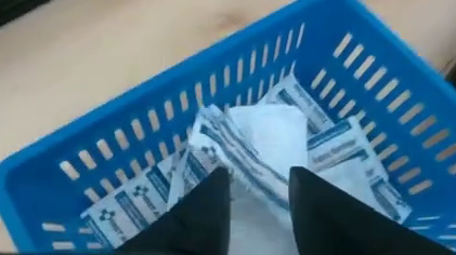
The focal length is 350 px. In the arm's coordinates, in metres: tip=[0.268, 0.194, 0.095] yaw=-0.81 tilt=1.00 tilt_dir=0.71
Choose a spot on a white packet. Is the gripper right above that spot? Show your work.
White packet: at (259, 160)
Where the gripper would land: (249, 225)
Offset right in the picture ≈ 0.003 m
Offset up in the picture ≈ 0.022 m
Picture right, in the arm's axes = (cos(yaw), sin(yaw)) = (cos(-0.81), sin(-0.81)) = (0.689, -0.724)
Picture up, in the arm's axes = (-sin(yaw), cos(yaw)) = (0.724, 0.689)
Move = offset right * picture right + offset up * picture up = 0.003 * (0.689, -0.724) + 0.022 * (0.724, 0.689) = (0.018, 0.013) m
New position = tip + move = (0.268, 0.194) + (0.018, 0.013) = (0.286, 0.207) m
Distance to move = sqrt(0.018^2 + 0.013^2) = 0.022 m
Lined up (within 0.02 m)? 0.022 >= 0.02, so no
